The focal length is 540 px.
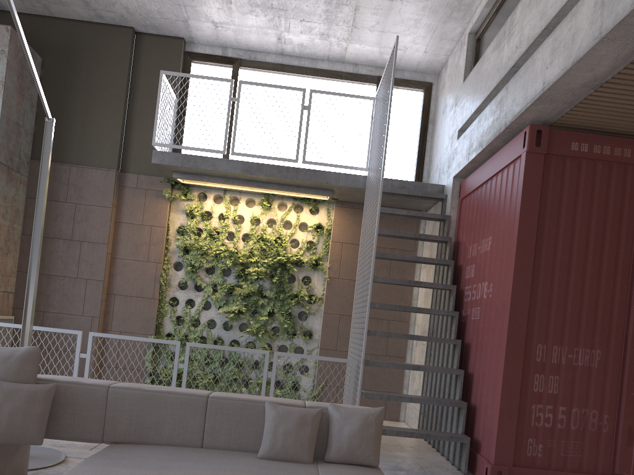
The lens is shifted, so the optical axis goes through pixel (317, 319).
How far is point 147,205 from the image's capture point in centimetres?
753

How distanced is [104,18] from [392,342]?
588 centimetres

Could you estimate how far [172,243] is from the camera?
25.2 ft

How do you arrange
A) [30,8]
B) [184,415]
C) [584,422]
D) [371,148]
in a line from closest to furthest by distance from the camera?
[184,415] < [584,422] < [371,148] < [30,8]

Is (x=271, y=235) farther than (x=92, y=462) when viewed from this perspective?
Yes

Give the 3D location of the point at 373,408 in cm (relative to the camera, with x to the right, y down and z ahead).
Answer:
(36, 56, 343)

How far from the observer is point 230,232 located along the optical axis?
25.7 feet

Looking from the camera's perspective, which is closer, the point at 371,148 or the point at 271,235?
the point at 371,148

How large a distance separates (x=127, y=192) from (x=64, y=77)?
1.75 meters

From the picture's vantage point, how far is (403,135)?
7851mm

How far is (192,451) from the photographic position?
3.28 meters

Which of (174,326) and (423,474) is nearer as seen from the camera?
(423,474)

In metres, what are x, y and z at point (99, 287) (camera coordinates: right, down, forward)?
(-2.95, -0.43, 7.37)

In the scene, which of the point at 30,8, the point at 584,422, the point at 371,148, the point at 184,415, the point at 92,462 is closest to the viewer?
the point at 92,462

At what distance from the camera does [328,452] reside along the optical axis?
3.34 meters

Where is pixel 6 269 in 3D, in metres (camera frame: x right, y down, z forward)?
(-4.04, -0.64, 7.07)

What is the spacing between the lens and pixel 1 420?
10.1ft

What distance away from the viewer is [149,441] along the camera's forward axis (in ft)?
11.1

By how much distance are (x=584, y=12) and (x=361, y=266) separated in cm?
327

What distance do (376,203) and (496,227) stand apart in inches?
48.3

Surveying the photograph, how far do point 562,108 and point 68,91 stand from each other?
632 centimetres

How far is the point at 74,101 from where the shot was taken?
24.3 ft

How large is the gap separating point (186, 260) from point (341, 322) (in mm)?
2340
